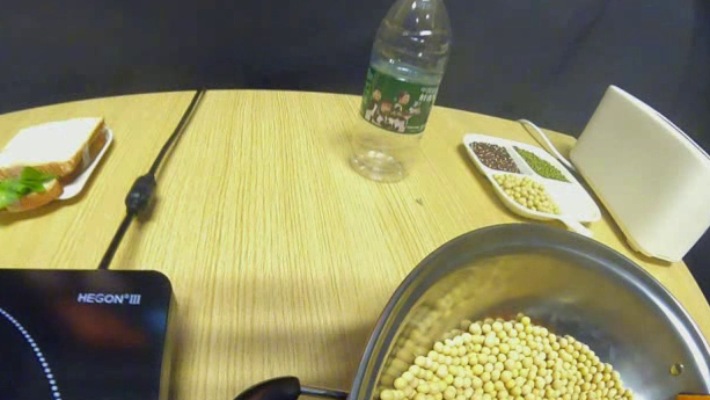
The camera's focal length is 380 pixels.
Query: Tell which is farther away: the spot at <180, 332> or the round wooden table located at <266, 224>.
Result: the round wooden table located at <266, 224>
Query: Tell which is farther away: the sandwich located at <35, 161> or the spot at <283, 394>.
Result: the sandwich located at <35, 161>
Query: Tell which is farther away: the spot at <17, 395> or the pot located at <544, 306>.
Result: the pot located at <544, 306>
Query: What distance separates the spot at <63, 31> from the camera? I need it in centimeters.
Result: ~35.1 centimeters
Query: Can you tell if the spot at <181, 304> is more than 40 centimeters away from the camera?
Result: no
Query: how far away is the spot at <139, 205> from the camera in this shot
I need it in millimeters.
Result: ~221 millimeters
